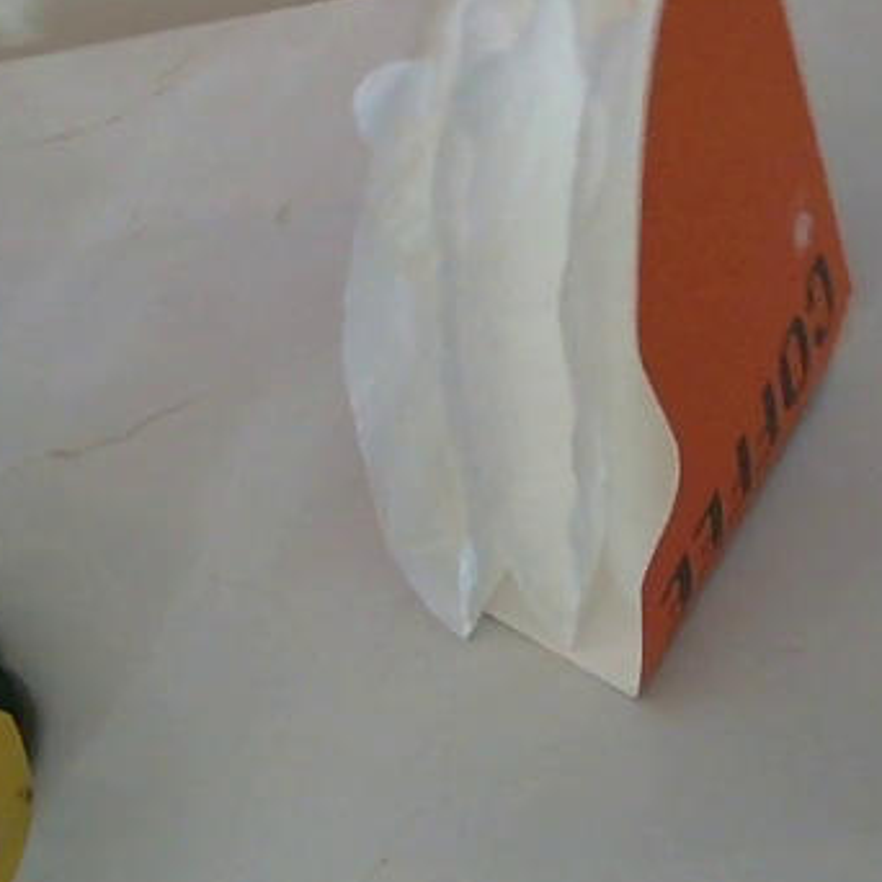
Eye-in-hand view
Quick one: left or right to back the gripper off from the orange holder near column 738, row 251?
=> Left.
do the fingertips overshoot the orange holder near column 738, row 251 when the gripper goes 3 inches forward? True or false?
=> False.
